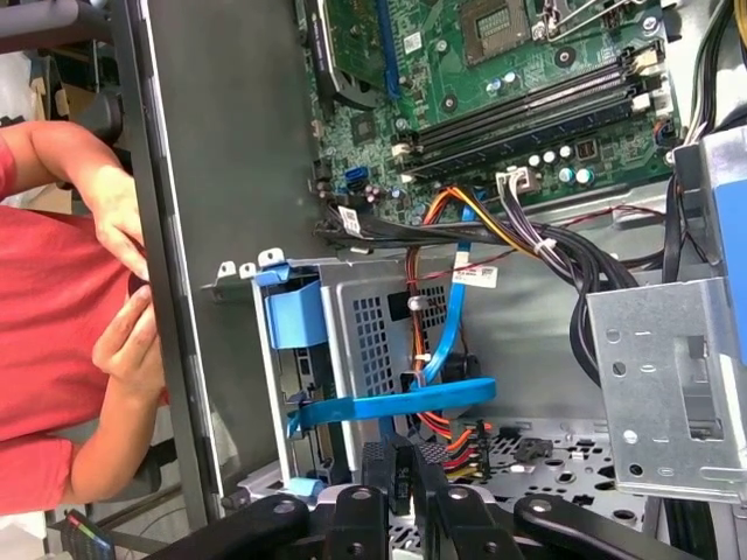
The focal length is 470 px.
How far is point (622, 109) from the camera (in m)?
0.238
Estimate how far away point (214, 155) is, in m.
0.281
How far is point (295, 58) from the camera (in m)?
0.379
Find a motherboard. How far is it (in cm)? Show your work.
Position in the image: (437, 92)
Edge pixels: (313, 112), (675, 112)
Size in the image = 675 - 313 = 362 px
True size ≈ 25.5 cm
Distance from the camera = focal length * true size / size in the image = 470 * 25.5 / 362 = 33.1 cm
